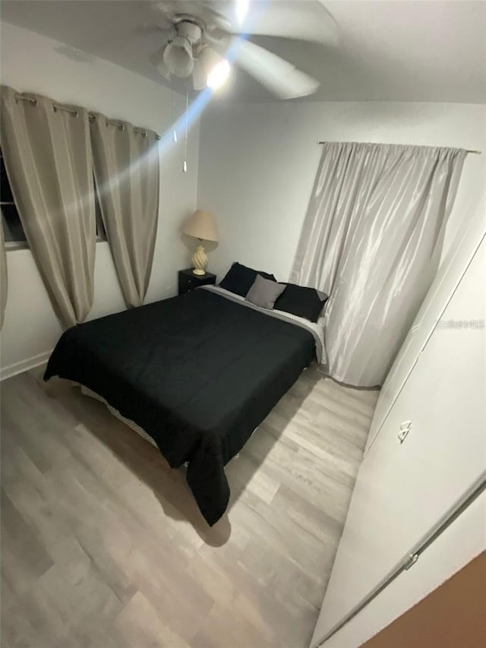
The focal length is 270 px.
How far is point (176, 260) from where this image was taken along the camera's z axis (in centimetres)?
335

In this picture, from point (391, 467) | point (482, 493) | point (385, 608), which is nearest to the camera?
point (482, 493)

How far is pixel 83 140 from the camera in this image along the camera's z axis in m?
2.06

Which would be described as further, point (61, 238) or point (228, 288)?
point (228, 288)

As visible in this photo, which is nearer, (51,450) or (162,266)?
(51,450)

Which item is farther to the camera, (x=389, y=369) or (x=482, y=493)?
(x=389, y=369)

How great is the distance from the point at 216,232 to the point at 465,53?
2.30 meters

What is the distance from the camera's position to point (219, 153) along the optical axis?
9.76 feet

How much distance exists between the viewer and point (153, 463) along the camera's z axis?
5.45ft

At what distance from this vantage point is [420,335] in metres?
1.67

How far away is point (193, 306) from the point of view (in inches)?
99.8

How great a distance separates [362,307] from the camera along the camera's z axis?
2.39 metres

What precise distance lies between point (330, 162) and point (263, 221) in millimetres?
821

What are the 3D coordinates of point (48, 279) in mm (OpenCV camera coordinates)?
(-1557, -352, 2156)

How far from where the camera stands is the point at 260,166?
2744mm

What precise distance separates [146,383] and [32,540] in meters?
0.85

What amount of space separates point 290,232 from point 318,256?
0.40 meters

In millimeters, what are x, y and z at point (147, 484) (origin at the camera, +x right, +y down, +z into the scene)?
(-548, 922, 1552)

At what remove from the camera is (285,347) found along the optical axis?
2.04 metres

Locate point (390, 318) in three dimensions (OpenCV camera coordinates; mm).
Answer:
(1259, -45, 2299)

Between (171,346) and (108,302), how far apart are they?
1246 millimetres

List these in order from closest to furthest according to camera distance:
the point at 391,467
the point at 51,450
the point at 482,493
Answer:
the point at 482,493 < the point at 391,467 < the point at 51,450

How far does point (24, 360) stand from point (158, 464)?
1.54 metres
